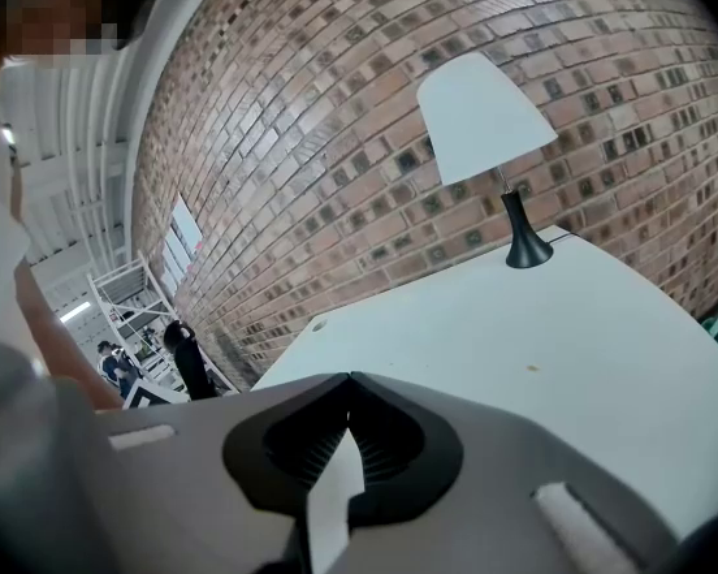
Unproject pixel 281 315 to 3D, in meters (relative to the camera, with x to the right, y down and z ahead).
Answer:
(-0.352, 0.133, 0.849)

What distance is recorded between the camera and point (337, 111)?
391 mm

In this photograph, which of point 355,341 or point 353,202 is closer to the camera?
point 355,341

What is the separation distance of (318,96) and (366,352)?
0.64m

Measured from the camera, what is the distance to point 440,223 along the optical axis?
452 mm

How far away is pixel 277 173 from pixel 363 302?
49.5cm

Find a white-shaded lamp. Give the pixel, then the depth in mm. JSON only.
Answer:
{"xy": [484, 121], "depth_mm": 193}

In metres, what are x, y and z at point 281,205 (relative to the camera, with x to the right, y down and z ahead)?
(-0.253, -0.269, 0.579)

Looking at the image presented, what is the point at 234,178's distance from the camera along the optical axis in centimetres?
59.0

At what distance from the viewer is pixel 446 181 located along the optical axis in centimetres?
29.7

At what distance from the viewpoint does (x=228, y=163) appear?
1.859 feet

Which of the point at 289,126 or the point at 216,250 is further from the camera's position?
the point at 216,250

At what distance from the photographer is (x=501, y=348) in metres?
0.21

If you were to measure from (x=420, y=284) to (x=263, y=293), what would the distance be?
0.68 m

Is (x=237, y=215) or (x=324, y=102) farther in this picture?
(x=237, y=215)

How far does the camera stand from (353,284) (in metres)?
0.63

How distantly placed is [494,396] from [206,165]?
109.9 centimetres

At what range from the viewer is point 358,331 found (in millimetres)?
468
